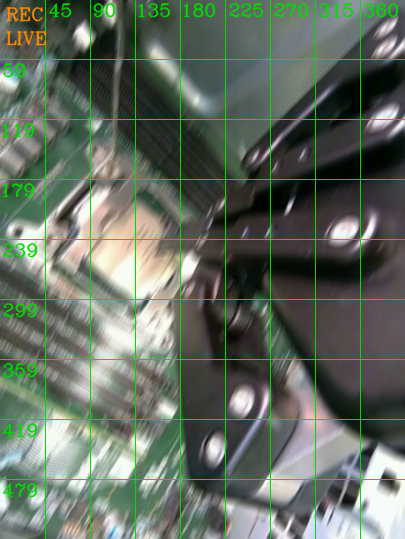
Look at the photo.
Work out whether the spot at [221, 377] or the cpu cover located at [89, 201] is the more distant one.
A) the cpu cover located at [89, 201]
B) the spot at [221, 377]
A
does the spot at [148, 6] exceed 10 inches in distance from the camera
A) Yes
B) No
B
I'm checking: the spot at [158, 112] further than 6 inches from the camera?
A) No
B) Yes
B
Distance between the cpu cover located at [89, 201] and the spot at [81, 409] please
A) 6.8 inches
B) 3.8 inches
B
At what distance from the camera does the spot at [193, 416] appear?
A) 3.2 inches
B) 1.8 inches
A
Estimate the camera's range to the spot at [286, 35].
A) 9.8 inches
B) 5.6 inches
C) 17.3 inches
B
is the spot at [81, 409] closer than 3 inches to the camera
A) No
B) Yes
A
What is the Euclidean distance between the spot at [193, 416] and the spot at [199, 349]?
0.7 inches
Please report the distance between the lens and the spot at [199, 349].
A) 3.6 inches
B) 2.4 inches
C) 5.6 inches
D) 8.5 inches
A
